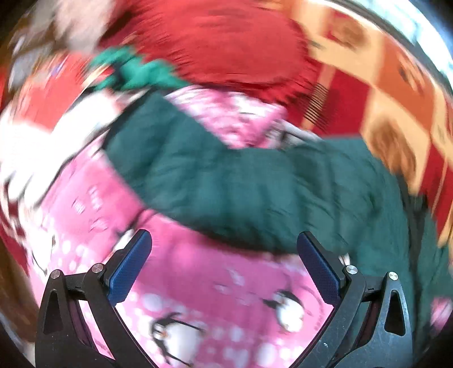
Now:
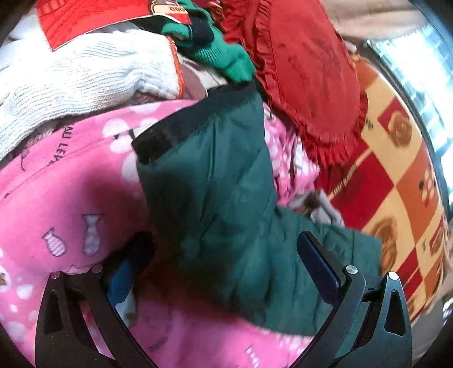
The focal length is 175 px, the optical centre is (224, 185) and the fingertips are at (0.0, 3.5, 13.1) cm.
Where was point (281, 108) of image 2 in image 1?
[206, 81]
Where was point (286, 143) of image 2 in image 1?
[227, 102]
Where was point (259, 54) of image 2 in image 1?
[171, 55]
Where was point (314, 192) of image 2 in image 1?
[281, 126]
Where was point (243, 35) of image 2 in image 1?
[155, 50]
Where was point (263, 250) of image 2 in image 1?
[218, 186]
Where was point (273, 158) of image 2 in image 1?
[216, 118]
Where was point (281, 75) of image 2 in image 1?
[195, 58]
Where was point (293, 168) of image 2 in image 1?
[244, 117]
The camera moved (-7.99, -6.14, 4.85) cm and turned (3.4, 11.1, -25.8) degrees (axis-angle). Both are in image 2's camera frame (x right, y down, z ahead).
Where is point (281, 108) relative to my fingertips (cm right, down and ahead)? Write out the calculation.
In image 1: (206, 81)
Lens distortion: noticeable, but triangulation still works here
Corrected for the turn = (206, 81) rotated by (-3.4, -11.1, 25.8) degrees = (218, 88)
Parallax in x = 218 − 281 = -63 px
Pixels from centre = 218 − 224 = -6 px
Depth = (focal length × move right − pixels from centre × move ahead) ÷ parallax = (175 × (-7.99) − (-6) × 4.85) ÷ (-63) = (-1398.25 − (-29.1)) ÷ (-63) = -1369.15 ÷ (-63) = 21.7 cm
Right of the camera ≈ 8.0 cm
Down from the camera ≈ -10.8 cm
Offset = (right, down, depth) − fingertips = (8.0, -10.8, 21.7) − (0.0, 3.5, 13.1) = (8.0, -14.3, 8.6) cm
Between the fingers? no
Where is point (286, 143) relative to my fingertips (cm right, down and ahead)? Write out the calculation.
In image 1: (227, 102)
Lens distortion: small
Corrected for the turn = (227, 102) rotated by (-3.4, -11.1, 25.8) degrees = (227, 116)
Parallax in x = 227 − 286 = -59 px
Pixels from centre = 227 − 224 = 3 px
Depth = (focal length × move right − pixels from centre × move ahead) ÷ parallax = (175 × (-7.99) − 3 × 4.85) ÷ (-59) = (-1398.25 − 14.55) ÷ (-59) = -1412.8 ÷ (-59) = 23.9 cm
Right of the camera ≈ 9.0 cm
Down from the camera ≈ -6.1 cm
Offset = (right, down, depth) − fingertips = (9.0, -6.1, 23.9) − (0.0, 3.5, 13.1) = (9.0, -9.6, 10.8) cm
Between the fingers? no
